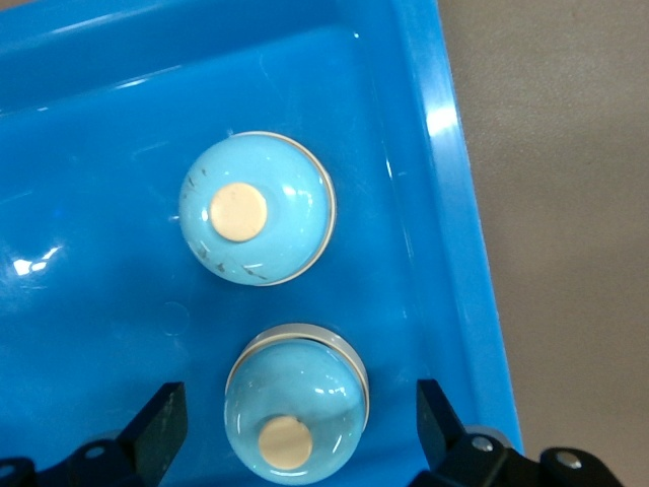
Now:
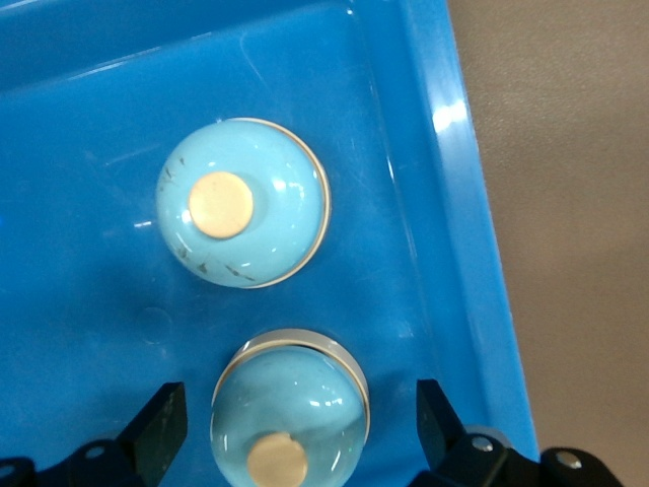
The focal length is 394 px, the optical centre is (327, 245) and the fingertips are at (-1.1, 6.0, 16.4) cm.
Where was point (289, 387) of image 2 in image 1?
[296, 375]
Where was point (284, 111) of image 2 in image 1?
[294, 124]
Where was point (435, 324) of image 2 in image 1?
[429, 320]
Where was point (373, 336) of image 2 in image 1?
[373, 330]
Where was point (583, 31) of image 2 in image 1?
[570, 54]
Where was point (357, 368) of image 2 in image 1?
[358, 360]
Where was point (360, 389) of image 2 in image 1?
[360, 378]
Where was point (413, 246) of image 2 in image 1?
[410, 247]
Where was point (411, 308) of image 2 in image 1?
[408, 305]
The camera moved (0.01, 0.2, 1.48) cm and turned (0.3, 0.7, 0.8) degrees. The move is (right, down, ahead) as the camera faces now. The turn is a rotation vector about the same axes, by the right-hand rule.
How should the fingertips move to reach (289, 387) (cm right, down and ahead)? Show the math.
Same point in image 1: (296, 375)
Lens distortion: small
Corrected for the turn = (296, 375) rotated by (-0.3, -0.7, -0.8) degrees = (293, 378)
Parallax in y = 378 - 387 = -9 px, too small to triangulate
Estimated depth ~ 13.2 cm
Right of the camera = (x - centre x) * depth / focal length = (289 - 327) * 13.2 / 394 = -1.3 cm
Down from the camera = (y - centre y) * depth / focal length = (387 - 245) * 13.2 / 394 = 4.8 cm
Offset = (right, down, depth) - fingertips = (-1.3, 4.8, 13.2) - (-1.1, 6.0, 16.4) = (-0.2, -1.2, -3.2) cm
Would the fingertips close on that exact spot? maybe
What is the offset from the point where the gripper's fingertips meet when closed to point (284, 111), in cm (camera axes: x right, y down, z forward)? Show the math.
Same point in image 1: (294, 124)
Lens distortion: small
Corrected for the turn = (294, 124) rotated by (-0.3, -0.7, -0.8) degrees = (288, 127)
Parallax in y = 127 - 111 = 16 px
Pixels from centre = 127 - 245 = -118 px
Depth = (focal length * move down - pixels from centre * move ahead) / parallax = (394 * 0.2 - (-118) * 1.48) / 16 = (78.8 - (-174.64)) / 16 = 253.44 / 16 = 15.8 cm
Right of the camera = (x - centre x) * depth / focal length = (284 - 327) * 15.8 / 394 = -1.7 cm
Down from the camera = (y - centre y) * depth / focal length = (111 - 245) * 15.8 / 394 = -5.4 cm
Offset = (right, down, depth) - fingertips = (-1.7, -5.4, 15.8) - (-1.1, 6.0, 16.4) = (-0.6, -11.4, -0.6) cm
Would the fingertips close on that exact spot? no
